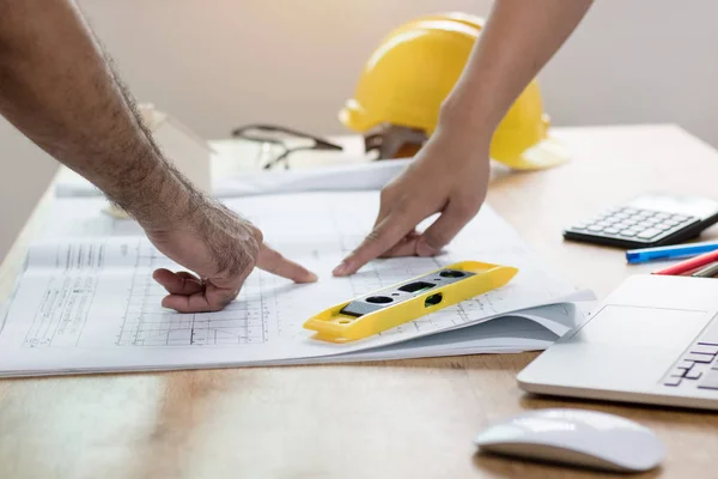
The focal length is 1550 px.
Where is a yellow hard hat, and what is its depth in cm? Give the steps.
Location: (432, 78)
Opposite edges: (370, 56), (566, 152)
Span in the image = sqrt((566 - 370)^2 + (152 - 56)^2) = 218 px
Actual span ≈ 24.5 cm
Distance = focal length * actual span / span in the image = 1550 * 24.5 / 218 = 174.2 cm
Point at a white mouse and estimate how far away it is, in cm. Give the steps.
Location: (577, 440)
Opposite edges: (481, 432), (663, 447)
Span in the image = sqrt((663 - 481)^2 + (447 - 432)^2) = 183 px
Actual span ≈ 11.2 cm
Distance = focal length * actual span / span in the image = 1550 * 11.2 / 183 = 94.9 cm
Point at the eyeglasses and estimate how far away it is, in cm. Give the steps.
Location: (280, 143)
Opposite edges: (232, 137), (342, 150)
Span in the image = sqrt((342 - 232)^2 + (150 - 137)^2) = 111 px
Actual span ≈ 13.7 cm
Distance = focal length * actual span / span in the image = 1550 * 13.7 / 111 = 191.3 cm
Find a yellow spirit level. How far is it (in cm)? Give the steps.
Location: (407, 299)
Opposite edges: (306, 328), (515, 268)
Span in the image = sqrt((515 - 306)^2 + (328 - 268)^2) = 217 px
Actual span ≈ 16.4 cm
Distance = focal length * actual span / span in the image = 1550 * 16.4 / 217 = 117.1 cm
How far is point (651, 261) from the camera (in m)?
1.326
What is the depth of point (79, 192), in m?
1.639
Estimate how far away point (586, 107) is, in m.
2.476
